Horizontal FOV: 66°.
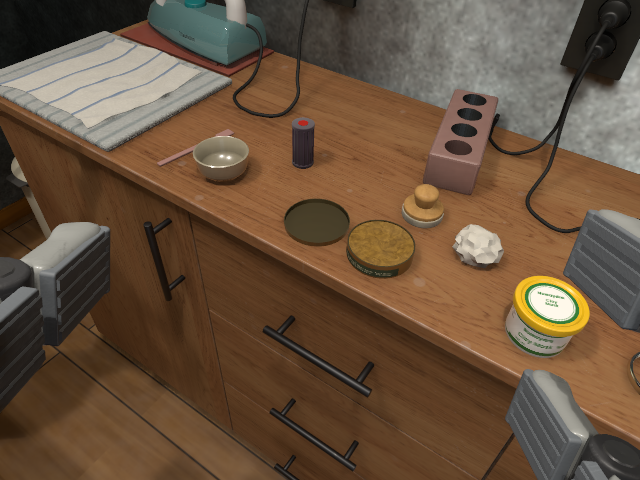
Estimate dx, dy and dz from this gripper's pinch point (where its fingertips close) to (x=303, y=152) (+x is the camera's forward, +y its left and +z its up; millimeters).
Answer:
(551, 27, 138)

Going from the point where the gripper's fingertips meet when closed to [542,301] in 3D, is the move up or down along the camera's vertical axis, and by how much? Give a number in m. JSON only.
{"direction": "down", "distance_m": 0.045}

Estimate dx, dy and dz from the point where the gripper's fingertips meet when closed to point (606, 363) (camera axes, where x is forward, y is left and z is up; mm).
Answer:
(351, -284, -109)

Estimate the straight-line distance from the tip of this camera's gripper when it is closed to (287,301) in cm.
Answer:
54.3

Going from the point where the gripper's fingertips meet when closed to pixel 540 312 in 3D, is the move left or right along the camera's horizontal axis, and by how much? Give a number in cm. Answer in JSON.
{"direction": "right", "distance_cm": 20.8}

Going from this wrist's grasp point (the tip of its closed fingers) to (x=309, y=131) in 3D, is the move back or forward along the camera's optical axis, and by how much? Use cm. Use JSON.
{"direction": "forward", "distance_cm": 53.3}

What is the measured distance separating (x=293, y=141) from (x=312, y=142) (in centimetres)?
2.7

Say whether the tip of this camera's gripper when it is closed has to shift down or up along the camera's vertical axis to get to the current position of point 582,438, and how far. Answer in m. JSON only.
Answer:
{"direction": "down", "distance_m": 0.037}

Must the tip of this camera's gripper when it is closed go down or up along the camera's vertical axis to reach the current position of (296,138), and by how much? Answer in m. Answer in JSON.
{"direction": "up", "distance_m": 0.156}

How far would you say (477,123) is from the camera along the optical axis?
0.72 meters

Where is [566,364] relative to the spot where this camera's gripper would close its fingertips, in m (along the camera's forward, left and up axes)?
(0.349, -0.243, -0.109)

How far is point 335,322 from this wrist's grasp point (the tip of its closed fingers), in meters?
0.51

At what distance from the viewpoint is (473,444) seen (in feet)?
2.03

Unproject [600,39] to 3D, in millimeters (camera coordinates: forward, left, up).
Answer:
(652, -369, 264)

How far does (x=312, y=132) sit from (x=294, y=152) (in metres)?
0.04

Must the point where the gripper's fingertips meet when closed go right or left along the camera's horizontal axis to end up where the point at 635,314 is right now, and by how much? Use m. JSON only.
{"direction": "right", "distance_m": 0.069}

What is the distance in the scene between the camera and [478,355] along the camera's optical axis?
19.73 inches

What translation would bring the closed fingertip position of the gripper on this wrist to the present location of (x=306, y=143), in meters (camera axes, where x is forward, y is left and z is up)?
(0.544, 0.022, 0.149)

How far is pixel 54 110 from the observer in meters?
0.79

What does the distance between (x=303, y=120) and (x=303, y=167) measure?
0.07 meters
